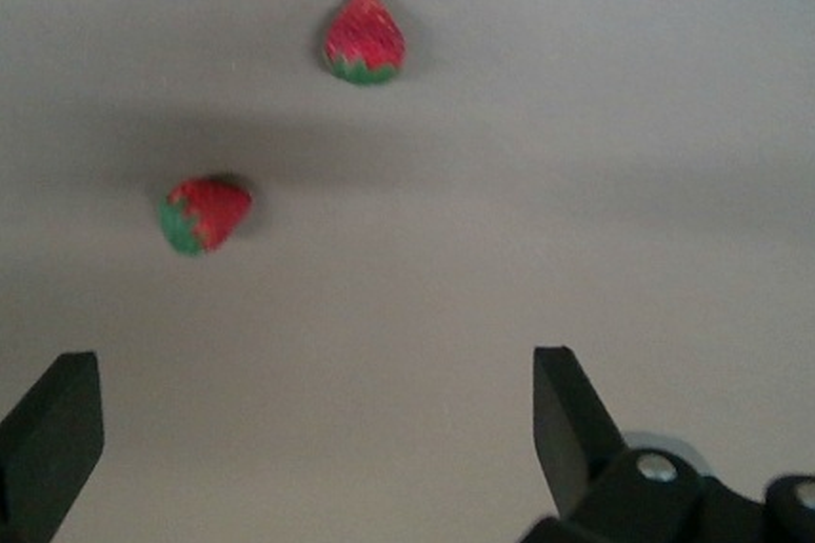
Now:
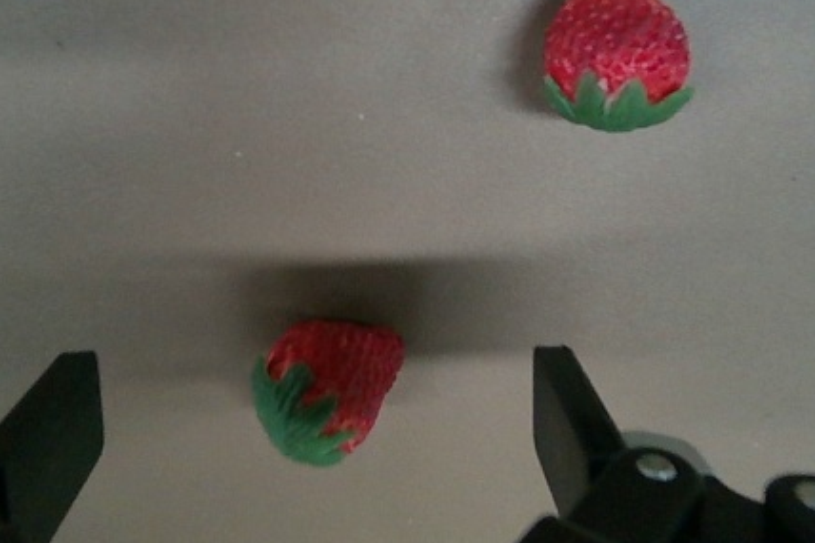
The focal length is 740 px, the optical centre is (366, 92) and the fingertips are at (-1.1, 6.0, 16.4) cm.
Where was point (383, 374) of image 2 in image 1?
[234, 208]
